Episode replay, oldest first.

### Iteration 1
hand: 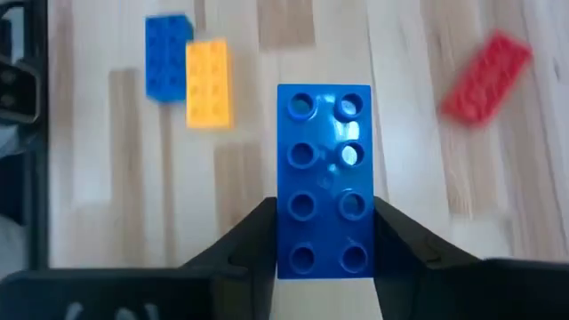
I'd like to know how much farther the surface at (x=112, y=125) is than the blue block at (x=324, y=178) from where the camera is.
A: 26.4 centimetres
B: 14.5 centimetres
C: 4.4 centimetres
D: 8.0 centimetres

B

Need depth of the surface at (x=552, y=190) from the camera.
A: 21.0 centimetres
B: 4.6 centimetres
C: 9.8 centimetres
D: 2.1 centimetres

A


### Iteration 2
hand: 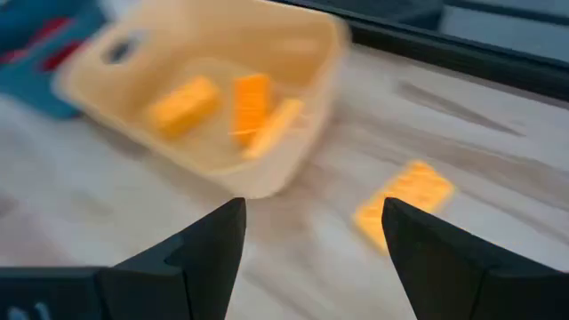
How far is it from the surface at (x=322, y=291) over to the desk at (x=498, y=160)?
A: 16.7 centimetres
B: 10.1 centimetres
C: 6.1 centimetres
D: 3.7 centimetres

A

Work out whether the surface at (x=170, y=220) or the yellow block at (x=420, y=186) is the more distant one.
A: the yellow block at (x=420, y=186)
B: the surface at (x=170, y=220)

B

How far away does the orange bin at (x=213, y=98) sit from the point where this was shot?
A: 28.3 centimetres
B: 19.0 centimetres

A

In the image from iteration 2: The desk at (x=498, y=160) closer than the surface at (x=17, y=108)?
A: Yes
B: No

A

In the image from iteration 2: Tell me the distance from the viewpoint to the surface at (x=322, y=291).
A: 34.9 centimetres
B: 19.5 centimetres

B

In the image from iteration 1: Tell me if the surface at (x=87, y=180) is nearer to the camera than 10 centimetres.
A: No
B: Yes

A

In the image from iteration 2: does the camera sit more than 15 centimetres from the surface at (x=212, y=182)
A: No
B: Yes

B

